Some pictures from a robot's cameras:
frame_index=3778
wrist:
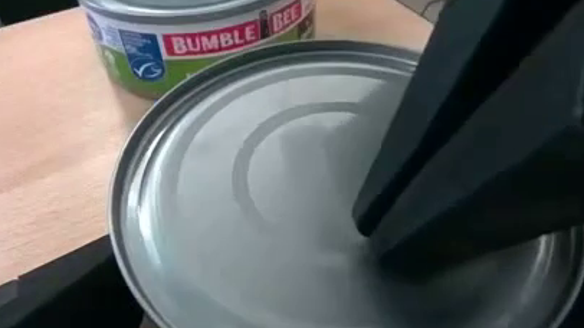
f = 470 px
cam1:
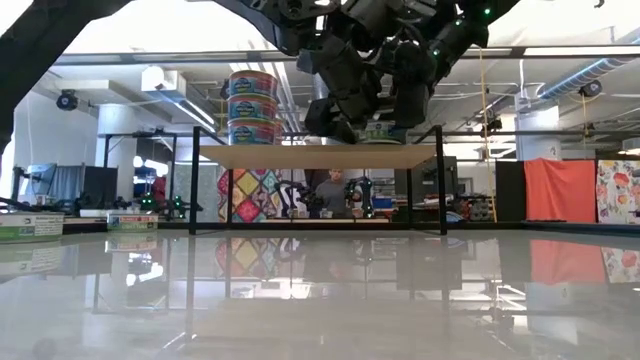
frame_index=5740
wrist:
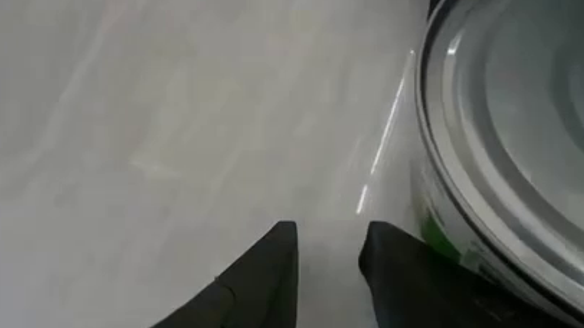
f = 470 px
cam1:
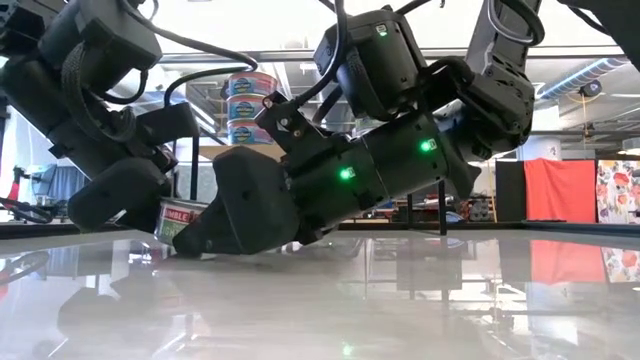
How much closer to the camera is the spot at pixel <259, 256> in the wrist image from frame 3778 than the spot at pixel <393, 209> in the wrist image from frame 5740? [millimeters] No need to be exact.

38 millimetres

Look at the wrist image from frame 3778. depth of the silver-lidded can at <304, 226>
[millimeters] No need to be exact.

88 millimetres

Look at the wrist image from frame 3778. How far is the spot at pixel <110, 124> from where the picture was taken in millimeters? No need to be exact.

154 millimetres

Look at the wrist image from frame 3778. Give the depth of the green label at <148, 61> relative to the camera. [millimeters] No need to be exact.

152 millimetres

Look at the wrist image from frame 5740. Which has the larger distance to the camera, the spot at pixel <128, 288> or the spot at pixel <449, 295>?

The spot at pixel <128, 288>

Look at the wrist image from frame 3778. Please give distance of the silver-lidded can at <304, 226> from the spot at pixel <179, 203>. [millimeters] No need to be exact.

25 millimetres

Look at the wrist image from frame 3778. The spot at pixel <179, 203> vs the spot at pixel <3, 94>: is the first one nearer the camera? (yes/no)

Yes

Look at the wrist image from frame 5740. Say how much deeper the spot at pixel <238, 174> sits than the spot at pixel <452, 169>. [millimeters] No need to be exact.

45 millimetres

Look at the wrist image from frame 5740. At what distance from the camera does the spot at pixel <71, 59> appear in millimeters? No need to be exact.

155 millimetres

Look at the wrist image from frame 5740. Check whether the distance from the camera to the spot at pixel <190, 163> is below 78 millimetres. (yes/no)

No

